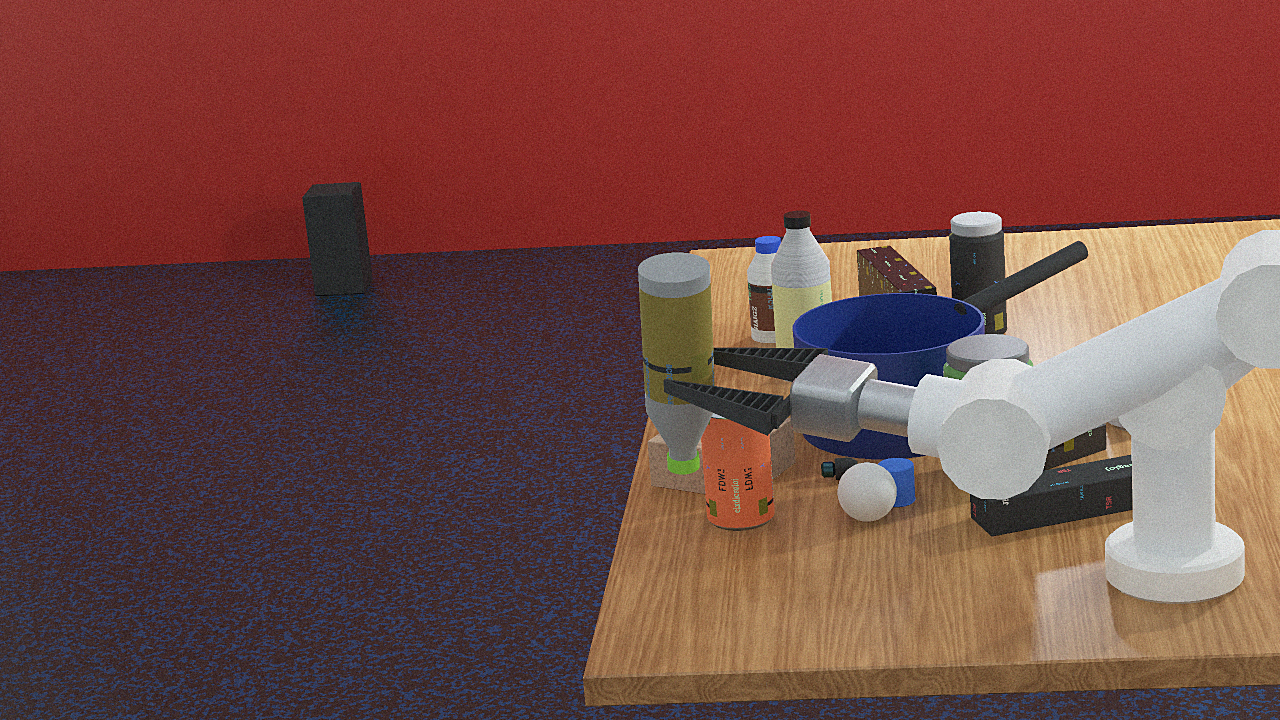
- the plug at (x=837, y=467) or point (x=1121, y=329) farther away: the plug at (x=837, y=467)
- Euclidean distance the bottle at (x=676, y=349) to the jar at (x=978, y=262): 2ft
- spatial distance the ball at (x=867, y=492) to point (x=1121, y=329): 1ft
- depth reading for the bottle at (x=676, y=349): 7ft
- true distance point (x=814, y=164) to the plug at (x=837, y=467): 10ft
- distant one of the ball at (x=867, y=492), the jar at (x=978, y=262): the jar
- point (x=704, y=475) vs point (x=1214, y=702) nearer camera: point (x=704, y=475)
